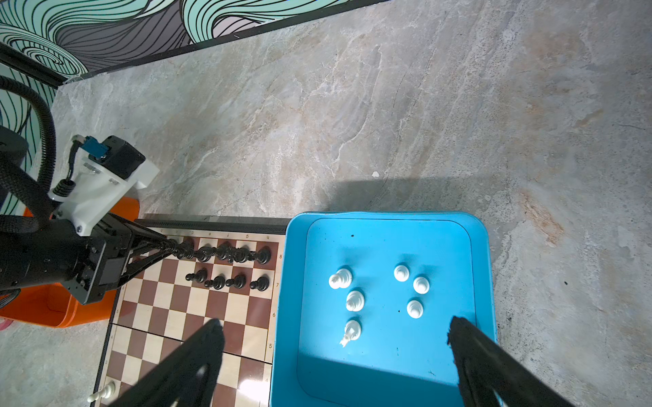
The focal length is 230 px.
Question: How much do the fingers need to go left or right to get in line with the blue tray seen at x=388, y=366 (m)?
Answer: Right: 0.056 meters

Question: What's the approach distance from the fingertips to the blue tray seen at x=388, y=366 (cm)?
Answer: 7.5 centimeters

